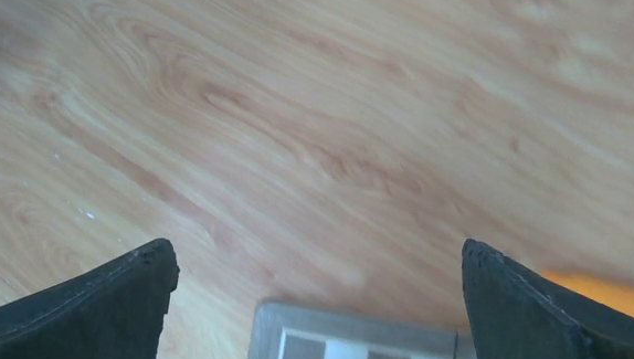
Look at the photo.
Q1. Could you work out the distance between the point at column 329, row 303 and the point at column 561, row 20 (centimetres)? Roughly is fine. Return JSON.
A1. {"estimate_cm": 28}

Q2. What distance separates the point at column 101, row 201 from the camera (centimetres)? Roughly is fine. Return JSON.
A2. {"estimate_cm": 43}

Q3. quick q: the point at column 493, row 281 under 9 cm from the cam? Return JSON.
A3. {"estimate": false}

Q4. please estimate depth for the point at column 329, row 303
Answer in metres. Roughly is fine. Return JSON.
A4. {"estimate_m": 0.36}

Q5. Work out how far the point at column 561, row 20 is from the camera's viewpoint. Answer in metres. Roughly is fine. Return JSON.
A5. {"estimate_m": 0.36}

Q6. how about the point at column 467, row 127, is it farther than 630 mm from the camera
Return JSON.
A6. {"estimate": false}

